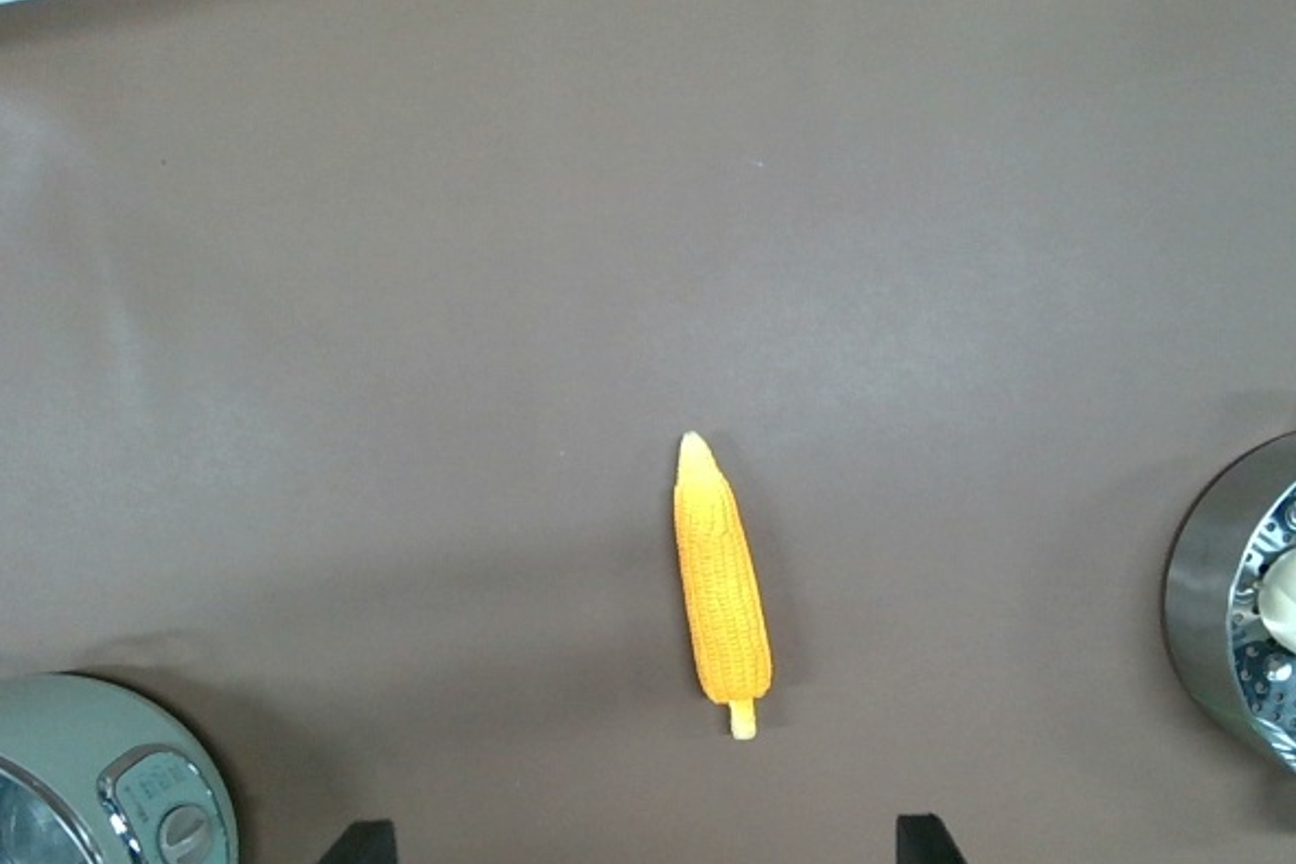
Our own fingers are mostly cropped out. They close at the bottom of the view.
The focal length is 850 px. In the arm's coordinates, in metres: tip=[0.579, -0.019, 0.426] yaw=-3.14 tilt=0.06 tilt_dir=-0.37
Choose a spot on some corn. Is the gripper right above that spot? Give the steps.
Corn: at (727, 631)
Going straight down, the gripper lands at: (719, 555)
Offset right in the picture ≈ 0.006 m
Offset up in the picture ≈ -0.050 m
Picture right, in the arm's axes = (cos(yaw), sin(yaw)) = (cos(-3.14), sin(-3.14)) = (-1.000, -0.002)
Picture up, in the arm's axes = (-sin(yaw), cos(yaw)) = (0.002, -1.000)
Move = offset right * picture right + offset up * picture up = 0.006 * (-1.000, -0.002) + (-0.050) * (0.002, -1.000) = (-0.006, 0.050) m
Goal = tip + move = (0.579, -0.019) + (-0.006, 0.050) = (0.573, 0.031) m
Length of the move = sqrt((-0.006)^2 + 0.050^2) = 0.050 m
Lined up (within 0.02 m)? 0.050 >= 0.02, so no
